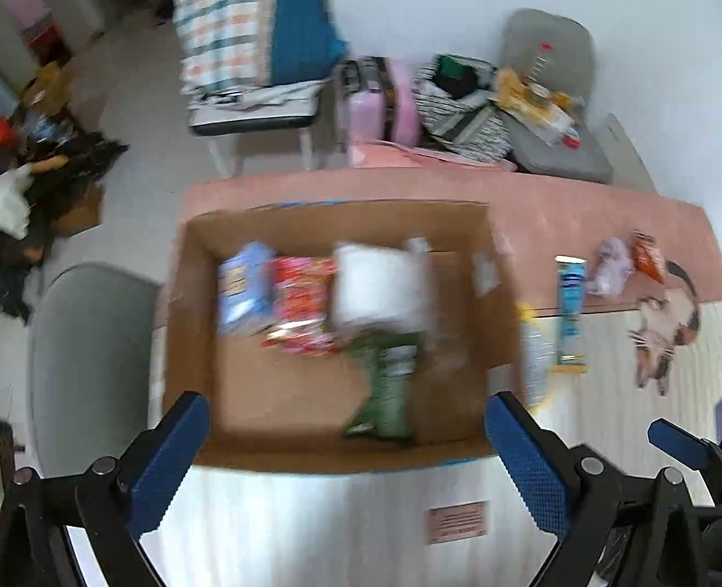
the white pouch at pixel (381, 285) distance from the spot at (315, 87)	88.5 cm
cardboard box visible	yes
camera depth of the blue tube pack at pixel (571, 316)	40.1 cm
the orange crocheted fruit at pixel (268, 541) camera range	no orange crocheted fruit visible
